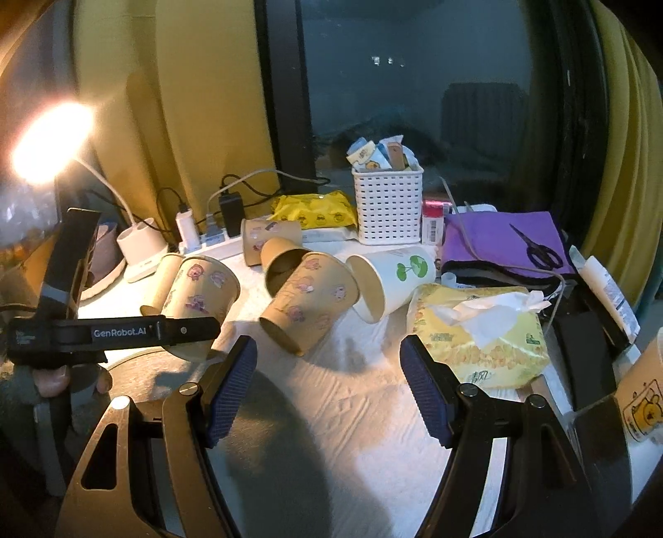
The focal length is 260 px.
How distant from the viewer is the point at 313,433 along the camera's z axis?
0.553 ft

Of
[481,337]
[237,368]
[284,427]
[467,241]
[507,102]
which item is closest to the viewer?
[237,368]

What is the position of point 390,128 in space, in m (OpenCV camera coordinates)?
(0.129, -0.299, 0.464)

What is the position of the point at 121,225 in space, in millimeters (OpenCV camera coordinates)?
(-428, -95, 394)

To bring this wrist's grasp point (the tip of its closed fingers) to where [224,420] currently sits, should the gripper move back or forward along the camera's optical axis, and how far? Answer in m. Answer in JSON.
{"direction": "back", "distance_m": 0.056}

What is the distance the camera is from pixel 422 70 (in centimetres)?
40.2

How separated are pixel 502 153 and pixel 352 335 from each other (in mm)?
704

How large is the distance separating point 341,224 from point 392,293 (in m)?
0.199

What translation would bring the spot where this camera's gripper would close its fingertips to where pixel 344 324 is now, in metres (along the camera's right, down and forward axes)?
(0.016, 0.019, 0.135)

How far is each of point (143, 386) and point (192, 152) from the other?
359mm

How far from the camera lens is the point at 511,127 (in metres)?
0.517

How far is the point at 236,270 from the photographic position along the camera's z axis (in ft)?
1.227

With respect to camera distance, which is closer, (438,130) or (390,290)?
(390,290)

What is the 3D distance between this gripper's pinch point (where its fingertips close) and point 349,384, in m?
0.100

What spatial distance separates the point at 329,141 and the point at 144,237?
401mm

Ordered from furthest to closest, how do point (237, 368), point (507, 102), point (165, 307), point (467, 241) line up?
point (507, 102) → point (467, 241) → point (165, 307) → point (237, 368)

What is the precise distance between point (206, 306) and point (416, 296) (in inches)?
7.44

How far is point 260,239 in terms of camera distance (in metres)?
0.338

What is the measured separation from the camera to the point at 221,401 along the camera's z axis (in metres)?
0.074

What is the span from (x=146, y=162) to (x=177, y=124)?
90mm

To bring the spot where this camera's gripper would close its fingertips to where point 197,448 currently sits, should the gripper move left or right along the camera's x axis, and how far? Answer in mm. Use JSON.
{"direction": "left", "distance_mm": 36}

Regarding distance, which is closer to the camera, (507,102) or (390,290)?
(390,290)

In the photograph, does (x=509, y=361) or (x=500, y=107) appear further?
(x=500, y=107)

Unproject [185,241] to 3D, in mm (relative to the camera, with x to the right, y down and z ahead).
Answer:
(-241, -51, 382)

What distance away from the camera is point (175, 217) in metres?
0.413

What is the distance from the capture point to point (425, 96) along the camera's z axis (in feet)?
1.442

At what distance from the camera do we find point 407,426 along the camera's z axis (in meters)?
0.165
